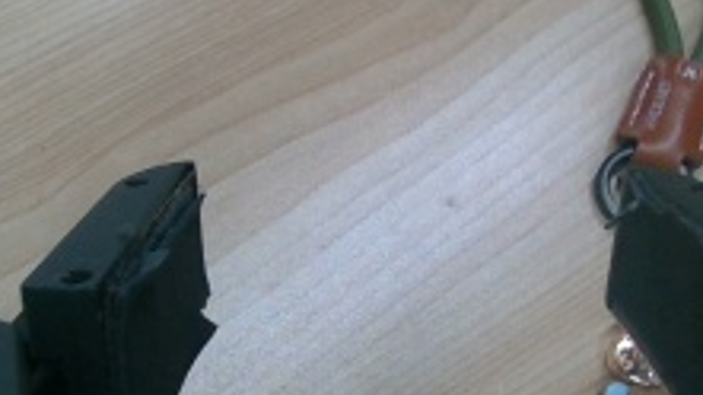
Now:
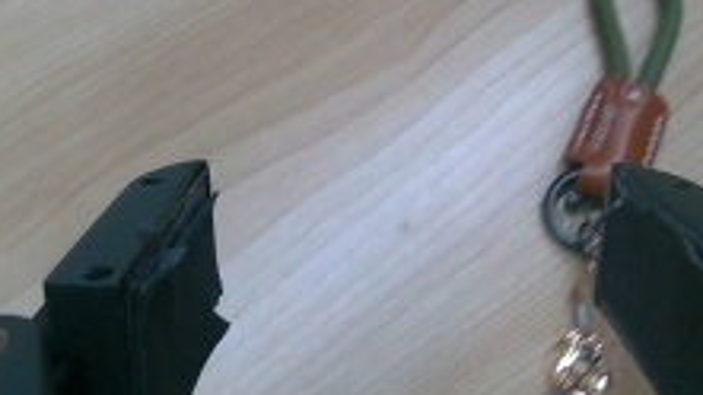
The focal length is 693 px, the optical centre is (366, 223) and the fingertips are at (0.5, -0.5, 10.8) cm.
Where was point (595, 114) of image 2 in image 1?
[648, 92]
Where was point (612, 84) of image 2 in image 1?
[665, 62]
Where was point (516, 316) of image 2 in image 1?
[570, 296]
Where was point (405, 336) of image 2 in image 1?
[452, 313]
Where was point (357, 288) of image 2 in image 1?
[401, 262]
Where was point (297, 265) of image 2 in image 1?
[335, 238]
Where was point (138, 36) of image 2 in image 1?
out of view
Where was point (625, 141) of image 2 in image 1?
[681, 119]
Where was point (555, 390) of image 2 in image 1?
[612, 374]
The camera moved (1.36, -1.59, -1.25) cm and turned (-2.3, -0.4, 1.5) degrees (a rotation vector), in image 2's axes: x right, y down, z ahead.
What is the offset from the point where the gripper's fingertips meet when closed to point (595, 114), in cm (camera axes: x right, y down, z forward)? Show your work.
Match in image 1: (648, 92)
Lens distortion: small
Without the rotation = (648, 92) rotated by (2.3, 0.4, -1.5) degrees = (652, 55)
Shift in y = 55 - 114 = -59 px
Pixels from centre = 55 - 223 = -168 px
Depth = (focal length * move down - pixels from centre * move ahead) / shift = (693 * (-1.59) - (-168) * (-1.25)) / (-59) = (-1101.87 - 210) / (-59) = -1311.87 / (-59) = 22.2 cm
Right of the camera = (x - centre x) * depth / focal length = (595 - 366) * 22.2 / 693 = 7.3 cm
Down from the camera = (y - centre y) * depth / focal length = (114 - 223) * 22.2 / 693 = -3.5 cm
From the fingertips = (right, down, depth) - fingertips = (7.3, -3.5, 22.2) - (0.5, -0.5, 10.8) = (6.8, -3.0, 11.4) cm
Between the fingers? no
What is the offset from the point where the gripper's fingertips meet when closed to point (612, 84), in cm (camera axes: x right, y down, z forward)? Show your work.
Match in image 1: (665, 62)
Lens distortion: small
Without the rotation = (665, 62) rotated by (2.3, 0.4, -1.5) degrees = (669, 24)
Shift in y = 24 - 84 = -60 px
Pixels from centre = 24 - 223 = -199 px
Depth = (focal length * move down - pixels from centre * move ahead) / shift = (693 * (-1.59) - (-199) * (-1.25)) / (-60) = (-1101.87 - 248.75) / (-60) = -1350.62 / (-60) = 22.5 cm
Right of the camera = (x - centre x) * depth / focal length = (612 - 366) * 22.5 / 693 = 8.0 cm
Down from the camera = (y - centre y) * depth / focal length = (84 - 223) * 22.5 / 693 = -4.5 cm
From the fingertips = (right, down, depth) - fingertips = (8.0, -4.5, 22.5) - (0.5, -0.5, 10.8) = (7.5, -4.0, 11.7) cm
Between the fingers? no
